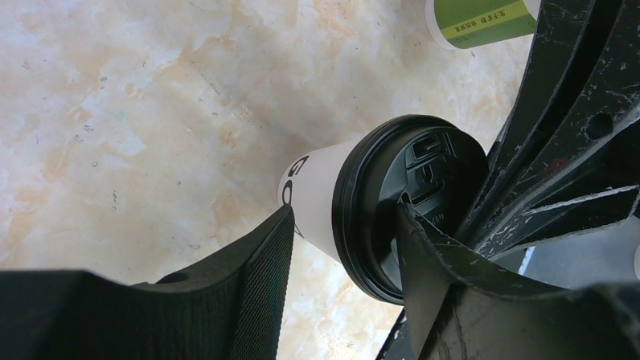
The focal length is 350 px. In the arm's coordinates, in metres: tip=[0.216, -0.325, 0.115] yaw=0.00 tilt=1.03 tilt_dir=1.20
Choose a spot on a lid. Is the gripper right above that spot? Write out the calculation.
Lid: pixel (383, 207)
Where the gripper would land: (344, 212)
Offset right in the picture ≈ 0.010 m
Offset up in the picture ≈ 0.003 m
Picture right, in the arm's axes = (cos(yaw), sin(yaw)) = (cos(0.00), sin(0.00)) = (1.000, 0.000)
Picture up, in the arm's axes = (-sin(yaw), cos(yaw)) = (0.000, 1.000)
Move = offset right * picture right + offset up * picture up = 0.010 * (1.000, 0.000) + 0.003 * (0.000, 1.000) = (0.010, 0.003) m
Target = tip + move = (0.216, -0.325) + (0.010, 0.003) = (0.226, -0.322) m
Length of the move = sqrt(0.010^2 + 0.003^2) = 0.010 m
Lined up (within 0.02 m)? 0.010 < 0.02, so yes
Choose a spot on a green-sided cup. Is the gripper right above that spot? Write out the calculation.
Green-sided cup: pixel (480, 6)
Where the gripper would land: (344, 212)
Offset right in the picture ≈ 0.148 m
Offset up in the picture ≈ 0.151 m
Picture right, in the arm's axes = (cos(yaw), sin(yaw)) = (cos(0.00), sin(0.00)) = (1.000, 0.000)
Picture up, in the arm's axes = (-sin(yaw), cos(yaw)) = (0.000, 1.000)
Move = offset right * picture right + offset up * picture up = 0.148 * (1.000, 0.000) + 0.151 * (0.000, 1.000) = (0.148, 0.151) m
Target = tip + move = (0.216, -0.325) + (0.148, 0.151) = (0.364, -0.174) m
Length of the move = sqrt(0.148^2 + 0.151^2) = 0.211 m
Lined up (within 0.02 m)? 0.211 >= 0.02, so no
